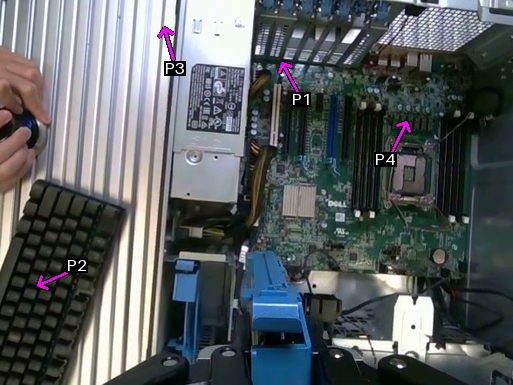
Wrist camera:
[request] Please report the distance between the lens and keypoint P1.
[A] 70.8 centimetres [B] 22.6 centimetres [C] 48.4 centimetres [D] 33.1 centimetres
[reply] C
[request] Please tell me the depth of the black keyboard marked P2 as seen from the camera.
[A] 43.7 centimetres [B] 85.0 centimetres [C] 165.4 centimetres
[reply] A
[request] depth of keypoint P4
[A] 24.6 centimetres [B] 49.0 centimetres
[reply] B
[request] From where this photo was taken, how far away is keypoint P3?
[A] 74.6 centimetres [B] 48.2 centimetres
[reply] B
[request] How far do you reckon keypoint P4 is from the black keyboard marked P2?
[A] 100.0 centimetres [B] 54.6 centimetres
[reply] B
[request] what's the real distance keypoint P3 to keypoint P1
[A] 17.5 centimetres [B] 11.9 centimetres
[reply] A
